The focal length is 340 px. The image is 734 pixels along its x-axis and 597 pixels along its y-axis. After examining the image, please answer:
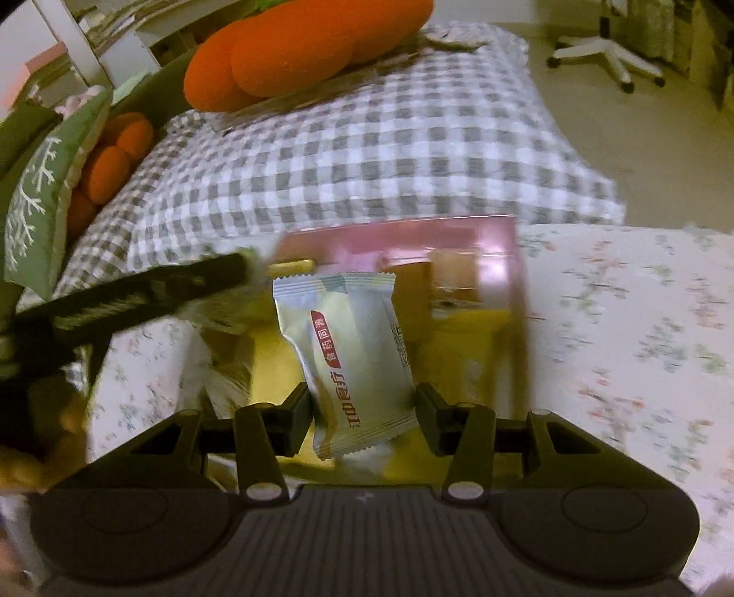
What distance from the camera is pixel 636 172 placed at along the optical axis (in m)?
0.663

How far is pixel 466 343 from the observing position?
7.56 inches

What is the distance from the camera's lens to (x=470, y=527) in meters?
0.046

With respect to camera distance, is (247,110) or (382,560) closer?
(382,560)

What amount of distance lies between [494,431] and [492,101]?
1.072ft

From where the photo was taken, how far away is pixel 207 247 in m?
0.373

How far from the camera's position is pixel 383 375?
0.453ft

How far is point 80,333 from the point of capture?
7.8 cm

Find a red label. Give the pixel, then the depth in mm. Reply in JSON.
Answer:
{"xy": [325, 340], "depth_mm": 136}

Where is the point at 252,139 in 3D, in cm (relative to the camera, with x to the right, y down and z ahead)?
(-13.6, -21.0, 36.1)

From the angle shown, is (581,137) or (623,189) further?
(581,137)

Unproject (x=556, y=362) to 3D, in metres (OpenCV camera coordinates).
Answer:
(0.135, 0.035, 0.211)

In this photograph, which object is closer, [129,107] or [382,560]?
[382,560]

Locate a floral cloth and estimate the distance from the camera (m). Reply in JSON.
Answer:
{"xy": [619, 322], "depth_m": 0.207}

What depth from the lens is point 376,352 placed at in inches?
5.51

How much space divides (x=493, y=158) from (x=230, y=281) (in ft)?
0.770

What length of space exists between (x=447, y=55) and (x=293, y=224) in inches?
13.08

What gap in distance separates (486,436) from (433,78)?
401 millimetres

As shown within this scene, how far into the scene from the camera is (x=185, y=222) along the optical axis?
35.6cm
